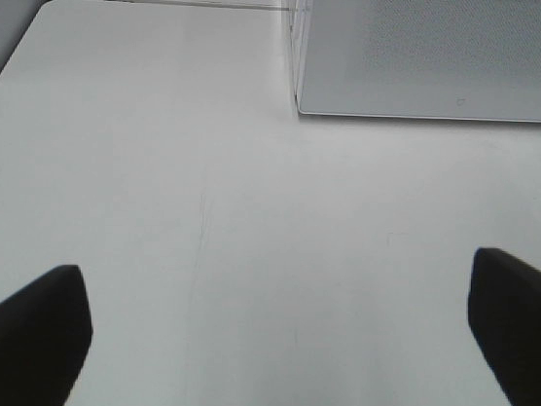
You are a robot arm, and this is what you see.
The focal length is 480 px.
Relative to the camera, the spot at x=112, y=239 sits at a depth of 43.0 cm.
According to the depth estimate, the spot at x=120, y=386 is 35.1 cm from the camera.
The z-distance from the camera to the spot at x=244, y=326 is 38.0 cm.
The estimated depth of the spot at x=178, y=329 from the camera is 37.8 cm.
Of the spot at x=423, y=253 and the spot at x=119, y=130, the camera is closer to the spot at x=423, y=253.
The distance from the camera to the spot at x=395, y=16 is 43.1 cm.
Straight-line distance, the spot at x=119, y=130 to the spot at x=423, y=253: 33.6 cm.
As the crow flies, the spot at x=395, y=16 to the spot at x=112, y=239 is 32.5 cm.
